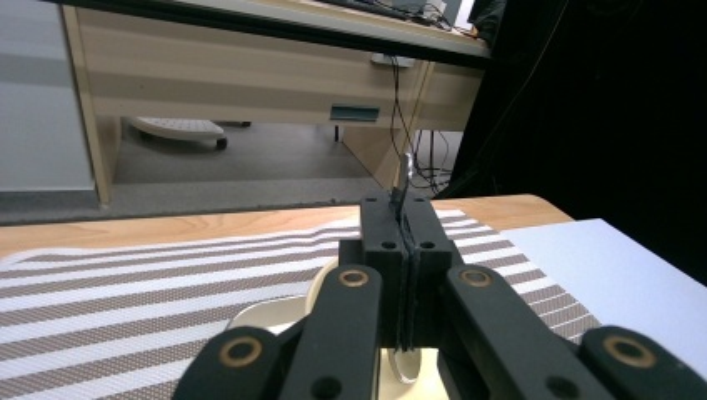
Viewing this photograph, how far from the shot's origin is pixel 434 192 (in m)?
1.778

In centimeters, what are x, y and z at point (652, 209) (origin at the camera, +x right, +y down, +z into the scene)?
(89.4, 2.8, 107.5)

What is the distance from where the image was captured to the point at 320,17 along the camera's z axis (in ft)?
3.346

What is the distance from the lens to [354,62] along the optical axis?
4.244 feet

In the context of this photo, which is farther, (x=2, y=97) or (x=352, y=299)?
(x=2, y=97)

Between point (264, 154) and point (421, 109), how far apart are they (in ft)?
2.527

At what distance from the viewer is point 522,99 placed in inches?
49.55

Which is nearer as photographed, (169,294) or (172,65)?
(169,294)

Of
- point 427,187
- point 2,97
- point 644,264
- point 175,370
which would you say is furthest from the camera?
point 427,187

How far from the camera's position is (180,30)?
40.73 inches

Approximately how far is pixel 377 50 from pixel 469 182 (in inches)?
26.23

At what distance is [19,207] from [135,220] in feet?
3.502

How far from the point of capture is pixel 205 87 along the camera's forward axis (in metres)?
1.160

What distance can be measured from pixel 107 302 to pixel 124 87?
1.071m

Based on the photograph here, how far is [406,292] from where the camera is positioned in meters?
0.083

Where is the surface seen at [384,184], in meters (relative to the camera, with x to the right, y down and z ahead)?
(0.141, -0.074, 1.722)

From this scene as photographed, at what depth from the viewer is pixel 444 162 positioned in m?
1.841

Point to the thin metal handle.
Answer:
(404,179)
